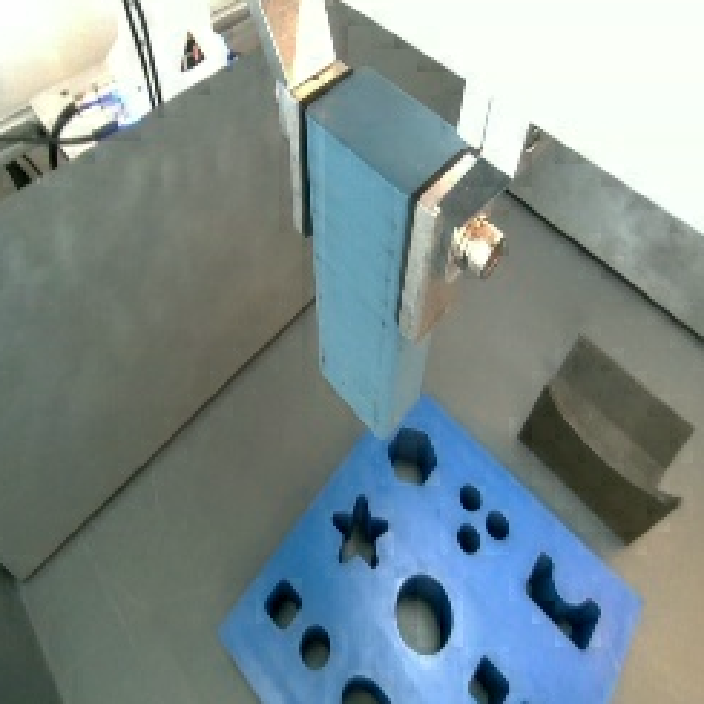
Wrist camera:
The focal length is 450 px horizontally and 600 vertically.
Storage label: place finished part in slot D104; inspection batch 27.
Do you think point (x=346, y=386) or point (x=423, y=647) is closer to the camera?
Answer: point (x=346, y=386)
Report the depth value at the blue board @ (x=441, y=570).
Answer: 35.2 cm
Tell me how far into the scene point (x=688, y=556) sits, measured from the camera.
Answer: 41.4 cm
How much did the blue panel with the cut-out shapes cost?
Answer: Can't tell from the photo.
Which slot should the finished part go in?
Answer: The finished part should go in slot D104.
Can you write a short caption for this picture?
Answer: A gripper holds a long block near a blue panel with variously shaped holes.
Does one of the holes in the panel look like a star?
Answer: Yes, one of the holes is star-shaped.
